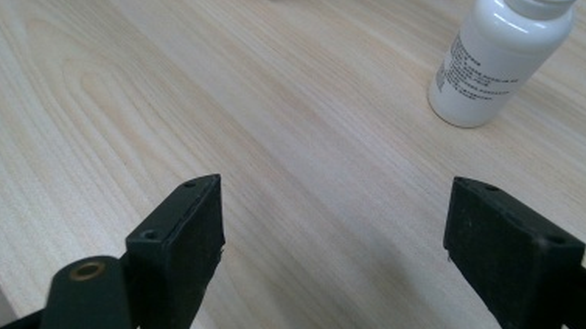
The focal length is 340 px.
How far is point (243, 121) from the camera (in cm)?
14.9
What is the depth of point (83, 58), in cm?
16.3
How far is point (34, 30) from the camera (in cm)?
17.1
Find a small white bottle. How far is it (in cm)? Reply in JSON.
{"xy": [515, 28], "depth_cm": 10.3}
